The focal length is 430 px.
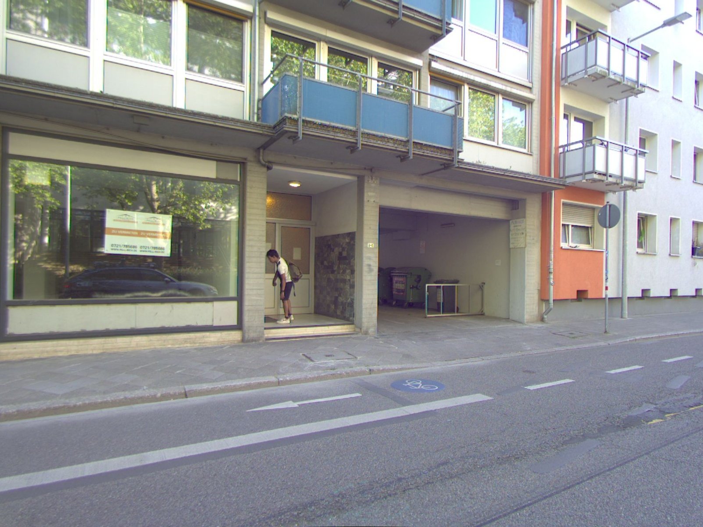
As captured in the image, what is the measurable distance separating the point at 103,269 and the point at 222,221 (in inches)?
517

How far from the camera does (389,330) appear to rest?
384 inches

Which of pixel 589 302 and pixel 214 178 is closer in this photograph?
pixel 214 178

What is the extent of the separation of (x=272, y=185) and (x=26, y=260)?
20.6 ft

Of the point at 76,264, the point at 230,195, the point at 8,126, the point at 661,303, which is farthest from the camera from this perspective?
the point at 76,264

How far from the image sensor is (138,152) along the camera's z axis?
739 centimetres

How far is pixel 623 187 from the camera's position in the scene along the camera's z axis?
1382cm

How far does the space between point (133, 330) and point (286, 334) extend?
268cm

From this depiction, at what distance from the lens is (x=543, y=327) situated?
10.8 metres

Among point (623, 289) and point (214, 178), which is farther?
point (623, 289)

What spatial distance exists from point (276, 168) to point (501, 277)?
753 centimetres

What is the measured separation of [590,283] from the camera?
43.5ft

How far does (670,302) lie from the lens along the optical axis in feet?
52.8

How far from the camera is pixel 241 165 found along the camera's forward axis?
8256 mm

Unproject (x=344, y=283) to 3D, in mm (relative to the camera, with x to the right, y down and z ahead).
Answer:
(-146, 448, 9916)

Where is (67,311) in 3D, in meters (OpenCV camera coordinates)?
(-4.49, 0.73, 6.95)

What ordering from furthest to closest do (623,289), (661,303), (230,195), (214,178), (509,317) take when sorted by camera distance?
(661,303), (623,289), (509,317), (230,195), (214,178)

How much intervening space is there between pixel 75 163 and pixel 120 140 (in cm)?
78

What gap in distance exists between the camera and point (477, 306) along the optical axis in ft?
44.5

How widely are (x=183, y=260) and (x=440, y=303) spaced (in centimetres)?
877

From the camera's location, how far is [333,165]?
909 centimetres

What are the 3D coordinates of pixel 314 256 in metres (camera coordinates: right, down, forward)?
(-0.97, -0.17, 11.36)
